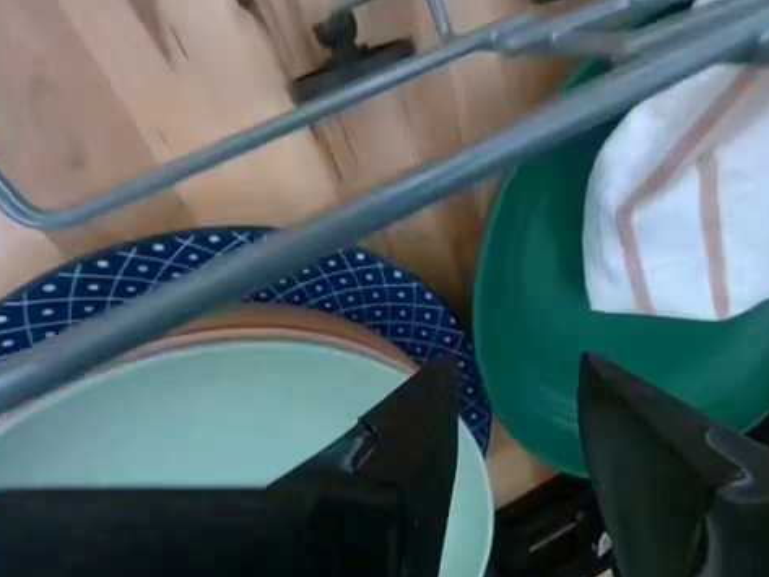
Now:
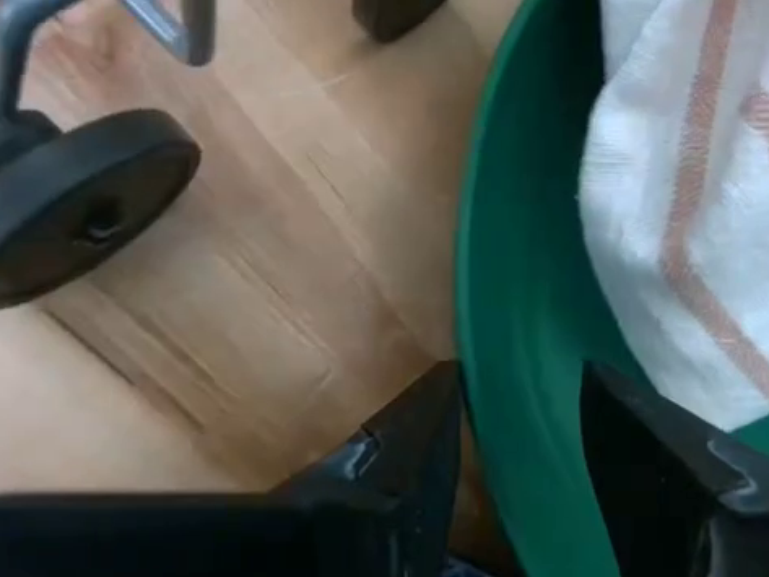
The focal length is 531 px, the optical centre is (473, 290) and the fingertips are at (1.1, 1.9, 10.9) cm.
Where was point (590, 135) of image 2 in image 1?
[623, 123]
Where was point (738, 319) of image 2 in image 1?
[642, 257]
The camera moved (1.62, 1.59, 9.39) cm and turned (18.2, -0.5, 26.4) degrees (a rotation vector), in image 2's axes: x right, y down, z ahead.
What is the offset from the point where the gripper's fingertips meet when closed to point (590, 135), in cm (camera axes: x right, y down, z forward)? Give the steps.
Same point in image 1: (623, 123)
Lens distortion: small
Corrected for the turn = (623, 123) rotated by (-18.2, 0.5, -26.4) degrees = (571, 245)
Shift in y = 245 − 135 = 110 px
Pixels from centre = 245 − 290 = -45 px
Depth = (focal length × move down − pixels from centre × move ahead) / shift = (531 × 1.59 − (-45) × 9.39) / 110 = (844.29 − (-422.55)) / 110 = 1266.84 / 110 = 11.5 cm
Right of the camera = (x − centre x) × depth / focal length = (590 − 473) × 11.5 / 531 = 2.5 cm
Down from the camera = (y − centre y) × depth / focal length = (135 − 290) × 11.5 / 531 = -3.4 cm
Offset = (right, down, depth) − fingertips = (2.5, -3.4, 11.5) − (1.1, 1.9, 10.9) = (1.4, -5.3, 0.6) cm
Between the fingers? no
